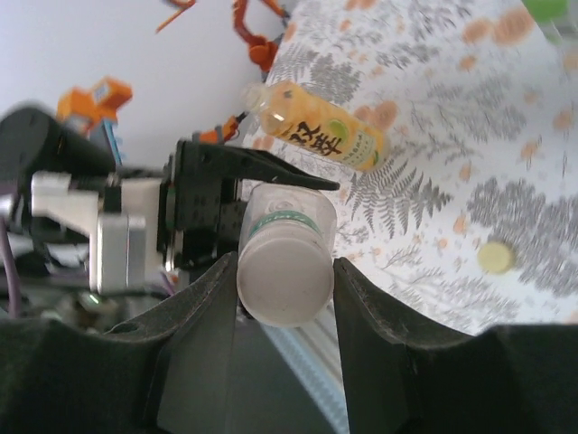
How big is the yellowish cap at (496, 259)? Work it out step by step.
Actual size ≈ 3.2 cm
Edges: (496, 240), (496, 274)
Size in pixels = 274 - 240 = 34 px
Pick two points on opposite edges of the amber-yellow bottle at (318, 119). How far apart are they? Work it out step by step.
Actual size ≈ 5.8 cm
Edges: (304, 148), (328, 102)
Size in pixels = √((328 - 304)² + (148 - 102)²) = 52 px
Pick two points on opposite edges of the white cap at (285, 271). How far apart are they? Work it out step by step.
Actual size ≈ 4.2 cm
Edges: (285, 221), (285, 326)
Size in pixels = 326 - 221 = 105 px
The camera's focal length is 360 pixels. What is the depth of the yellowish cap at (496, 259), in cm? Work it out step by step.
Distance from the camera = focal length · actual size / size in pixels = 360 · 3.2 / 34 = 33.9 cm
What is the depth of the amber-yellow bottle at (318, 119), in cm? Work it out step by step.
Distance from the camera = focal length · actual size / size in pixels = 360 · 5.8 / 52 = 40.2 cm
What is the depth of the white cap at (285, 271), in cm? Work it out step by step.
Distance from the camera = focal length · actual size / size in pixels = 360 · 4.2 / 105 = 14.4 cm
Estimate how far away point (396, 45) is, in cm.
49.9
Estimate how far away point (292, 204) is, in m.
0.174
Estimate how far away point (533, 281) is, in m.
0.317
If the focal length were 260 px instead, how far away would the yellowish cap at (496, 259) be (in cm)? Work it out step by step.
Distance from the camera = focal length · actual size / size in pixels = 260 · 3.2 / 34 = 24.5 cm
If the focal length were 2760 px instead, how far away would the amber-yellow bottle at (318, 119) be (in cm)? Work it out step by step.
Distance from the camera = focal length · actual size / size in pixels = 2760 · 5.8 / 52 = 307.8 cm
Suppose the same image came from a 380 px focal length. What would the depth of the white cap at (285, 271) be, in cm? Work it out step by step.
Distance from the camera = focal length · actual size / size in pixels = 380 · 4.2 / 105 = 15.2 cm
